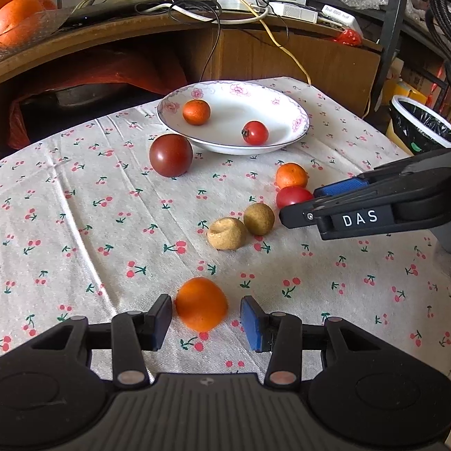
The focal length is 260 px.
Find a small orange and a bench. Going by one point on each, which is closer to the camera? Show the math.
Small orange: at (201, 304), depth ≈ 14.6 cm
Bench: at (31, 194), depth ≈ 23.1 cm
Compare the depths: 14.6 < 23.1
Closer to the camera: small orange
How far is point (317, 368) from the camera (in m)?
0.14
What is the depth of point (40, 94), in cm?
31.8
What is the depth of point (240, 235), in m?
0.19
